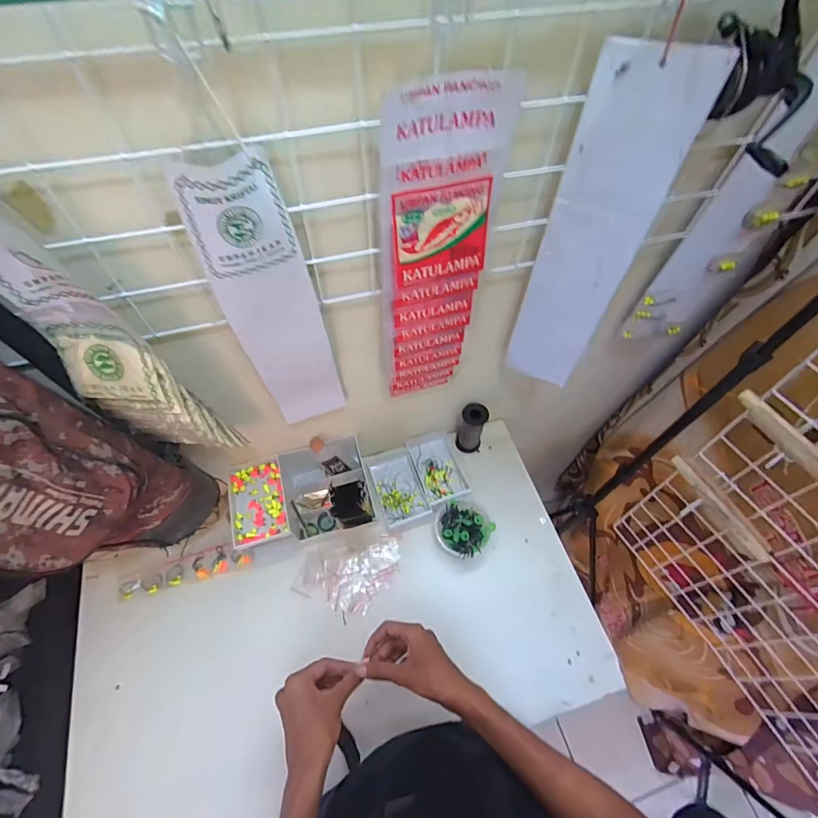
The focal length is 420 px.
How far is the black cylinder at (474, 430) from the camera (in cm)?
81.9
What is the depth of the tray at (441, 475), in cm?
82.4
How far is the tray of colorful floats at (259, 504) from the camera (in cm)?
71.8
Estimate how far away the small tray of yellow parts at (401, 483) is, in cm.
81.0
